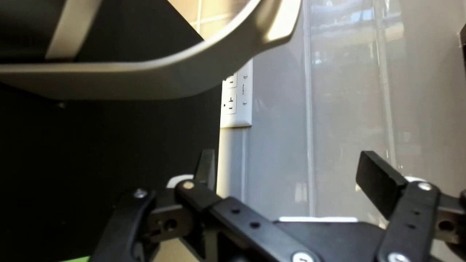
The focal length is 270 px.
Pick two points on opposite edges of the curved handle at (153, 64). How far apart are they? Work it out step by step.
Actual span: about 12.7 cm
Opposite edges: (39, 94), (293, 29)
Span in pixels = sqrt((293 - 39)^2 + (94 - 29)^2) = 262 px
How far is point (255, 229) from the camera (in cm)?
8.3
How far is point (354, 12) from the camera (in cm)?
40.9
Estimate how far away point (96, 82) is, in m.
0.113
